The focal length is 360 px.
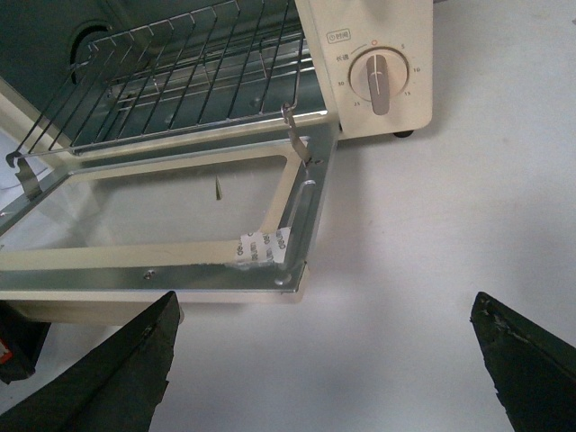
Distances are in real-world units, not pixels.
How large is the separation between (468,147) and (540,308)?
126 mm

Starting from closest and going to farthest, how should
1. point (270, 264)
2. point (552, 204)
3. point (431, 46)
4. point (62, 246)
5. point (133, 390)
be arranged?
point (133, 390) < point (270, 264) < point (431, 46) < point (552, 204) < point (62, 246)

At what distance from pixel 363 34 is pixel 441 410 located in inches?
8.10

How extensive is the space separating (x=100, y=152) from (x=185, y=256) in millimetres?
205

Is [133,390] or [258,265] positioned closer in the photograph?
[133,390]

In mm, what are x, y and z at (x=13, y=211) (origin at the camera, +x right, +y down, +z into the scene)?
(-234, -7, 302)

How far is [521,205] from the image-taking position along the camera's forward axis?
0.228m

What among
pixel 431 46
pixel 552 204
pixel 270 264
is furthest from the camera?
pixel 552 204

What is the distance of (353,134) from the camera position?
266 millimetres

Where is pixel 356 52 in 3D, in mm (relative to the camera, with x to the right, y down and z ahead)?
(40, -99, 210)

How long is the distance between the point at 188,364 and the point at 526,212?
24.0cm

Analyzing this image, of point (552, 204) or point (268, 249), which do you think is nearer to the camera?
point (268, 249)

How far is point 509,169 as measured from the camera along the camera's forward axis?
0.804 feet

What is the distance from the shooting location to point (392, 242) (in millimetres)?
242

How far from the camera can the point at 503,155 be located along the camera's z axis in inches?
9.97

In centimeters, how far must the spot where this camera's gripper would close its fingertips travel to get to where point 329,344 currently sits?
12.9

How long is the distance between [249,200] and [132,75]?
0.770 ft

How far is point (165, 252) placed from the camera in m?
0.205

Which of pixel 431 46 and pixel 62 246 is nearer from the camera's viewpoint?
pixel 431 46

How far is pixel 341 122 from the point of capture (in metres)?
0.258

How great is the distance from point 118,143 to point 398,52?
268 mm

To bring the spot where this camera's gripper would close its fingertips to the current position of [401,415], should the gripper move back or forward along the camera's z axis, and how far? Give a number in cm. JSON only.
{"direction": "forward", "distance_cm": 8.5}

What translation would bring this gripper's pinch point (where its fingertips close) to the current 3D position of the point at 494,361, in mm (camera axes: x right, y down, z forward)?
(44, 13, -11)

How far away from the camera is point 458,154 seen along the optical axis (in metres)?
0.265

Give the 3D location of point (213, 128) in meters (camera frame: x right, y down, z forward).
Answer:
(-0.059, -0.073, 0.282)

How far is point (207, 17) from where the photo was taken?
1.293 ft

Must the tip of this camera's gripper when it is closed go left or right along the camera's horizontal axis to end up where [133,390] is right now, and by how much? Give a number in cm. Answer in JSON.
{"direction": "left", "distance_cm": 4.1}
